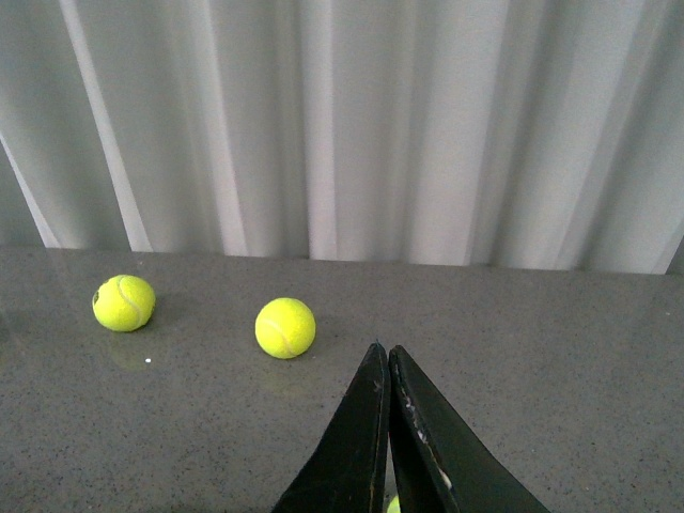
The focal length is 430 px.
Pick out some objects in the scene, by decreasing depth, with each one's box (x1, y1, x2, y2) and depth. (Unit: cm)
yellow tennis ball: [92, 275, 155, 331]; 50.2 cm
yellow tennis ball: [255, 298, 315, 359]; 46.5 cm

